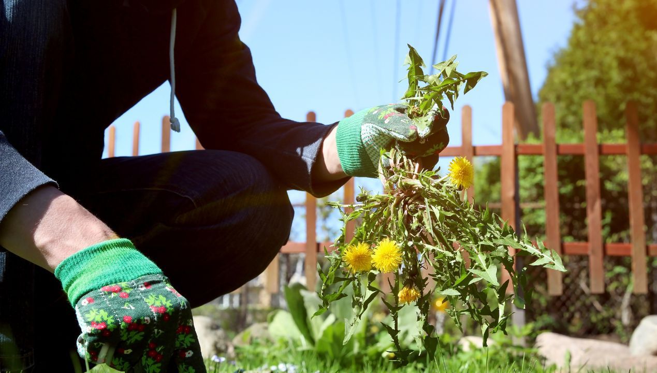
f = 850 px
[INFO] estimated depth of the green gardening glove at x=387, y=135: 1052 mm
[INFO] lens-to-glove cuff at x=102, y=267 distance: 859 mm
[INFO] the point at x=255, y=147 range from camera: 1279 mm
